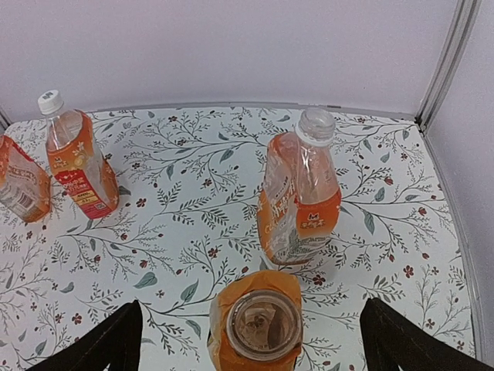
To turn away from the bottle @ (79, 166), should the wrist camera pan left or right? right
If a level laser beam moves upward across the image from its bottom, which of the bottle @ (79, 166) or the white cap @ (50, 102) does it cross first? the bottle
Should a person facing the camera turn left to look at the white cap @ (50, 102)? no
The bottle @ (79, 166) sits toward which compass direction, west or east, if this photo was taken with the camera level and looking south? east
